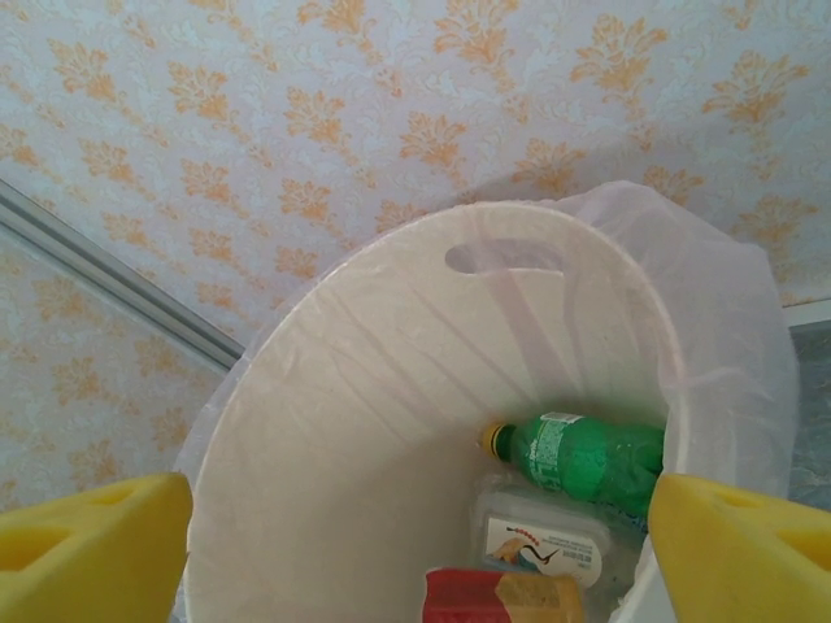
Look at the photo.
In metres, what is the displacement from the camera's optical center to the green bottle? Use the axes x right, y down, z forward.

0.114, 0.104, 0.350

